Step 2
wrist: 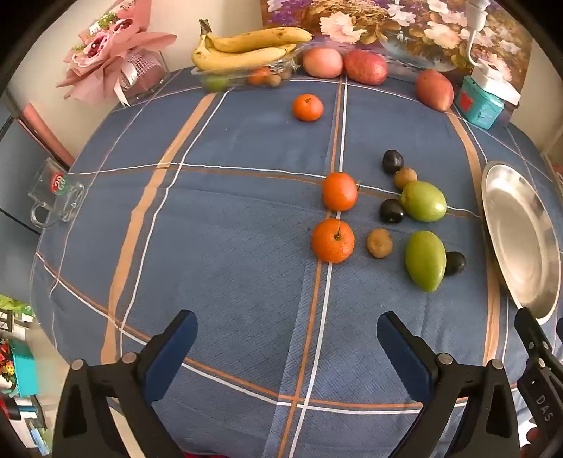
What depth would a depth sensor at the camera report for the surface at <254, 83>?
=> 28.3 cm.
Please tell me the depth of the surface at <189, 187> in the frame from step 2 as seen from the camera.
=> 22.6 cm.
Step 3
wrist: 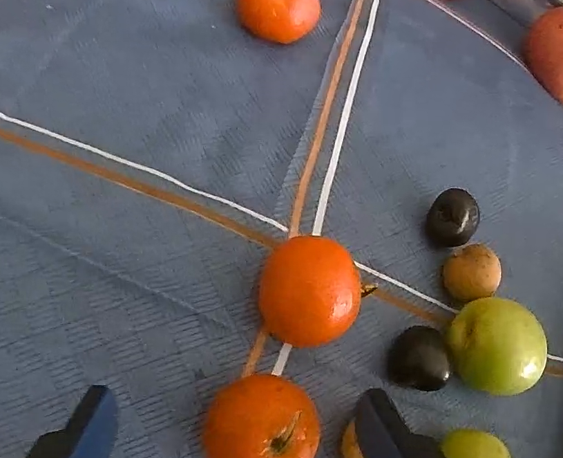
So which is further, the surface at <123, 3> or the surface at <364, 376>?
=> The surface at <123, 3>.
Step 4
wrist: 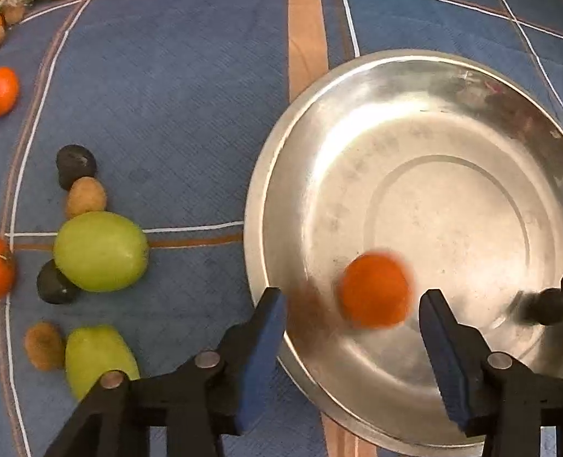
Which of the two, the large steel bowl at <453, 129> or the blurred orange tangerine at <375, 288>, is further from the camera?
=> The large steel bowl.
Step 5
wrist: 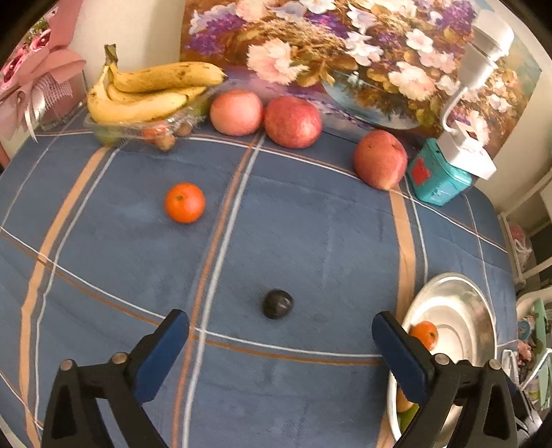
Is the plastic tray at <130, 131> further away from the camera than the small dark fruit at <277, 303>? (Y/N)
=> Y.
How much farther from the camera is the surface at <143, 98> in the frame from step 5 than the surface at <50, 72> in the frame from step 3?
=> 6.0 cm.
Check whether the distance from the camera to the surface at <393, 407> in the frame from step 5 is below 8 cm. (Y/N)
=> N.
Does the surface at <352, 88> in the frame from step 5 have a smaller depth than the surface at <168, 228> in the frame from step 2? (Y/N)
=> N.
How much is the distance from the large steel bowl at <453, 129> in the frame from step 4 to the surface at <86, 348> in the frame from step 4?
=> 24.1 cm.
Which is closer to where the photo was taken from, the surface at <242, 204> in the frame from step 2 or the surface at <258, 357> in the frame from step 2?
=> The surface at <258, 357> in the frame from step 2.
